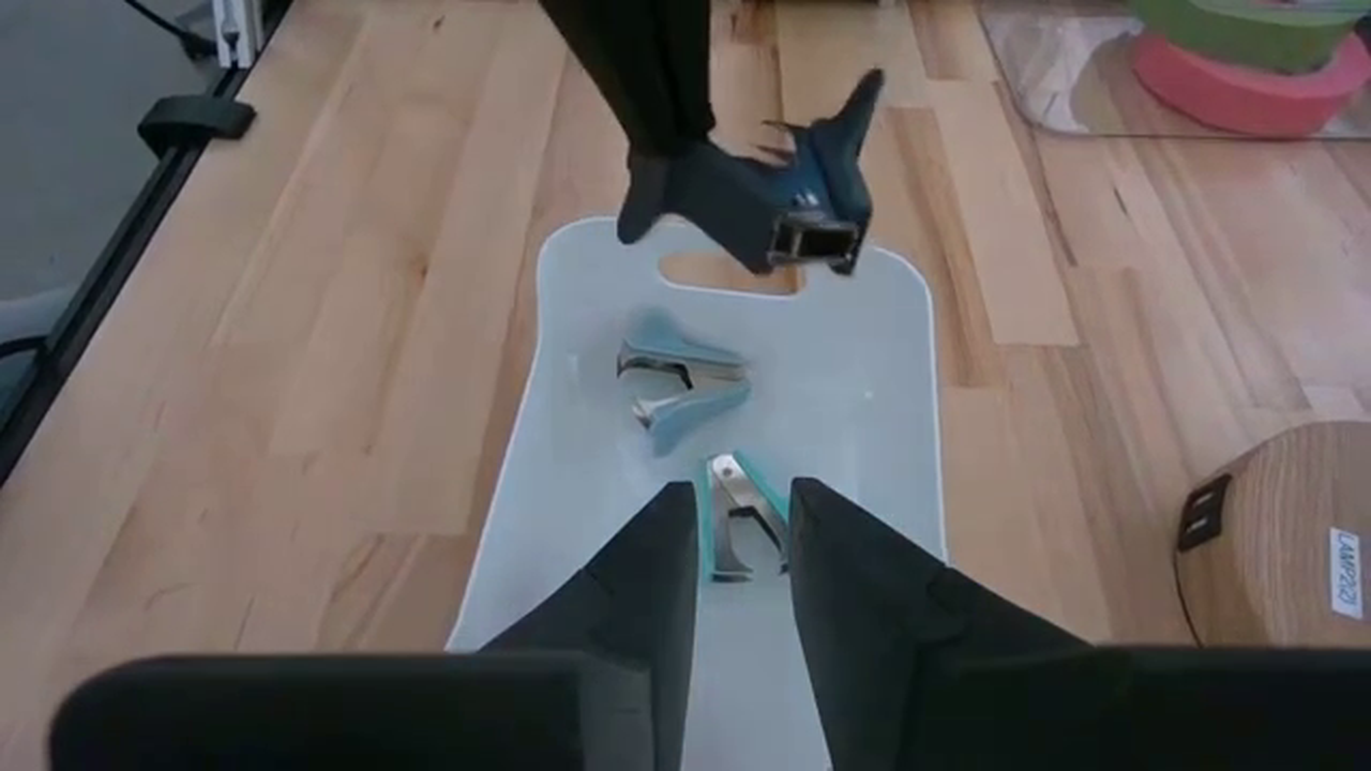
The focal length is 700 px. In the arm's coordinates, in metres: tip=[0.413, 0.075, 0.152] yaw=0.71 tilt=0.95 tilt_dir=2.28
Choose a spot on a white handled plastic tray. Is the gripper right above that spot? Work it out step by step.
White handled plastic tray: pixel (836, 420)
Where the gripper would land: (709, 698)
Gap right in the picture ≈ 0.056 m
Gap up in the picture ≈ 0.110 m
Picture right, in the arm's axes = (cos(yaw), sin(yaw)) = (cos(0.71), sin(0.71)) = (0.758, 0.652)
Picture up, in the arm's axes = (-sin(yaw), cos(yaw)) = (-0.652, 0.758)
Move = gap right × picture right + gap up × picture up = 0.056 × (0.758, 0.652) + 0.110 × (-0.652, 0.758) = (-0.029, 0.120) m
New position = tip + move = (0.413, 0.075) + (-0.029, 0.120) = (0.384, 0.195) m
Distance to move = √((-0.029)² + 0.120²) = 0.123 m
Lined up (within 0.02 m)? 0.123 ≥ 0.02, so no
